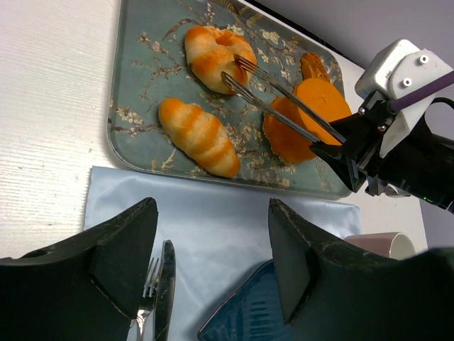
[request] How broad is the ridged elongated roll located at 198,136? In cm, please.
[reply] 6.1 cm
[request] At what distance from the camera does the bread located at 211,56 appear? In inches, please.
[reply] 14.5 in
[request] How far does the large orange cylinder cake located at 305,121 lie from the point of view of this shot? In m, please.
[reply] 0.373 m
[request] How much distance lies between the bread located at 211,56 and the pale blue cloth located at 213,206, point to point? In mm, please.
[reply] 198 mm
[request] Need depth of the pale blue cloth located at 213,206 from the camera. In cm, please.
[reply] 36.4 cm
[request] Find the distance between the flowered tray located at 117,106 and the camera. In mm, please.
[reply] 325 mm
